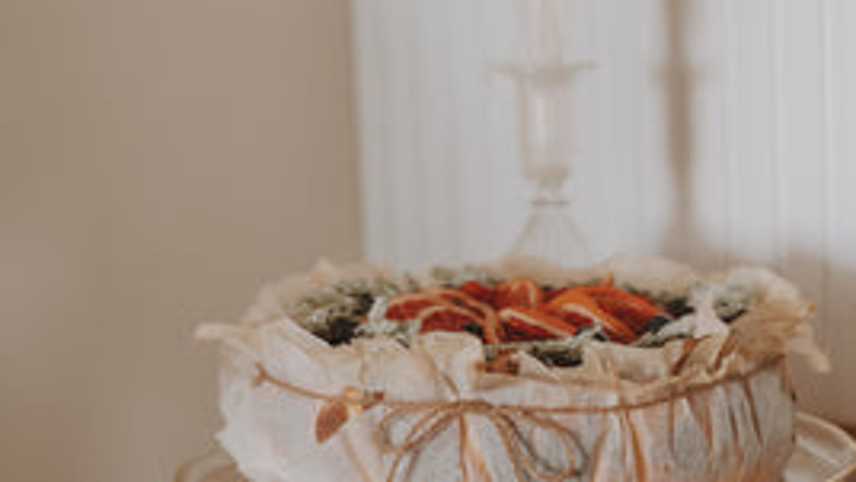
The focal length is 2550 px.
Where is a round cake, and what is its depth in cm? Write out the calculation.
Location: (512, 394)
Endpoints: (225, 400), (819, 355)
Size in the image = √((819 − 225)² + (400 − 355)²) = 596 px
Real size ≈ 26.5 cm
Depth = focal length × real size / size in the image = 2550 × 26.5 / 596 = 113.4 cm
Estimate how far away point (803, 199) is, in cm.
143.1
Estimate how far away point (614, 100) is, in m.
1.57
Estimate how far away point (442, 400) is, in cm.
111.5
